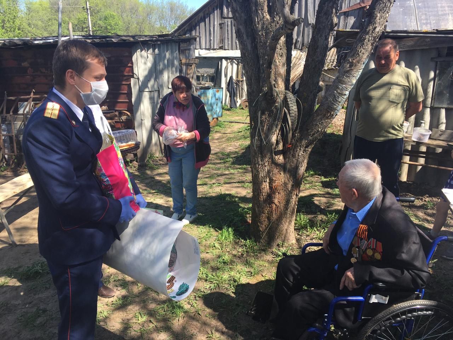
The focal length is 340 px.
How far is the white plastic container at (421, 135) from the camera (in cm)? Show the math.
Endpoints: (412, 133), (429, 136)
Physical size: about 24.7 cm
Size in pixels = sqrt((429 - 412)^2 + (136 - 133)^2) = 17 px
Distance from the camera = focal length * physical size / size in pixels = 340 * 24.7 / 17 = 494.0 cm
